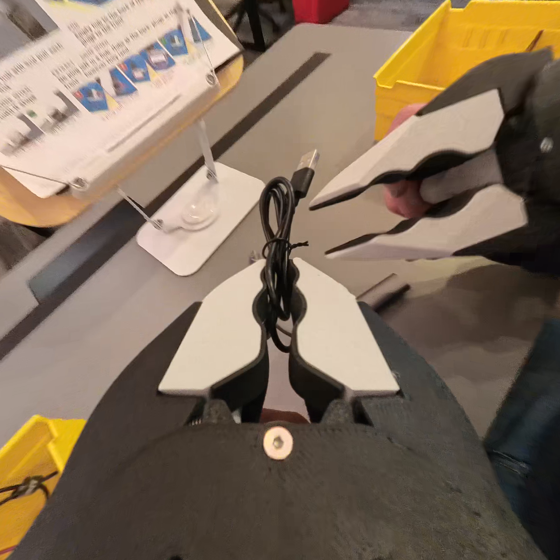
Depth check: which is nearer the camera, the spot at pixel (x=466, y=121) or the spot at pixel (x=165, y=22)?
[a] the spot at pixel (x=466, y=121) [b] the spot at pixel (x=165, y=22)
[a] the spot at pixel (x=466, y=121)
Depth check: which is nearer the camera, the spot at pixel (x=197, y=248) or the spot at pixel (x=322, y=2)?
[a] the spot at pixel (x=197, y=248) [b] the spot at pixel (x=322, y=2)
[a] the spot at pixel (x=197, y=248)
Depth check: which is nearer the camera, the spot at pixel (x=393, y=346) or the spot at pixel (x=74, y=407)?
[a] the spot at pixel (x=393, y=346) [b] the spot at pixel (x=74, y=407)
[a] the spot at pixel (x=393, y=346)
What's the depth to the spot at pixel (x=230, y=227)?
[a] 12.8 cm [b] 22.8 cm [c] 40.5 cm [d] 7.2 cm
[c] 40.5 cm
